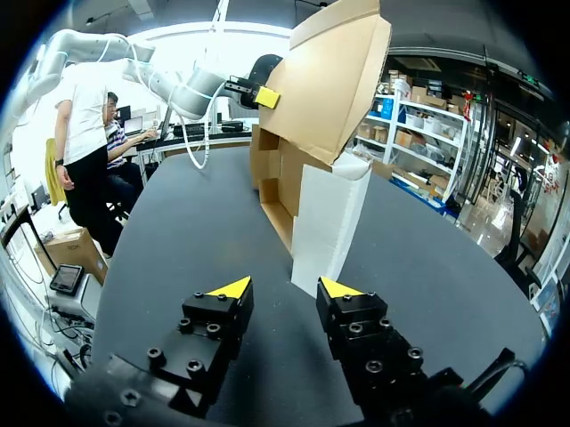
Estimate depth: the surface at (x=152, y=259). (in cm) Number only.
19.2
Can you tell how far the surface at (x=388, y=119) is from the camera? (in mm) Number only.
2349
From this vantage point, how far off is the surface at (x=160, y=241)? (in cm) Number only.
22.1
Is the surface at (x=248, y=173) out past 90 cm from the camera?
no
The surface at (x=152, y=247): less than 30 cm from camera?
yes
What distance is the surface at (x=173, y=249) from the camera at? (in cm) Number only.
21.4
